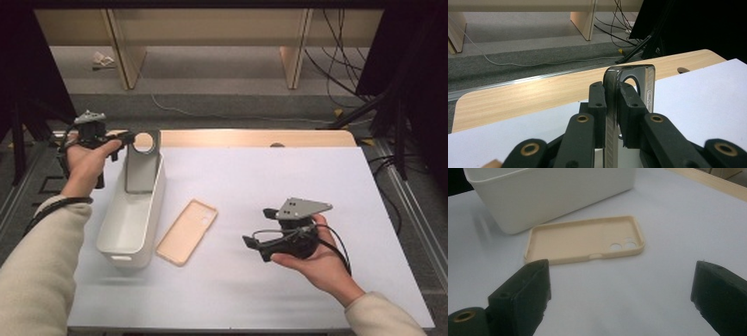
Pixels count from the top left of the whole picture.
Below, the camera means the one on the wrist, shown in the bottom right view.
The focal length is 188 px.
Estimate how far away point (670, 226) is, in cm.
29.7
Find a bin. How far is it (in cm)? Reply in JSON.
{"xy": [550, 188], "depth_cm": 28.1}
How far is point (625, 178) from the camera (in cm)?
35.1
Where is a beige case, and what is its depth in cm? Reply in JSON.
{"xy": [585, 239], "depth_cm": 28.4}
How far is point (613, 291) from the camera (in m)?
0.222
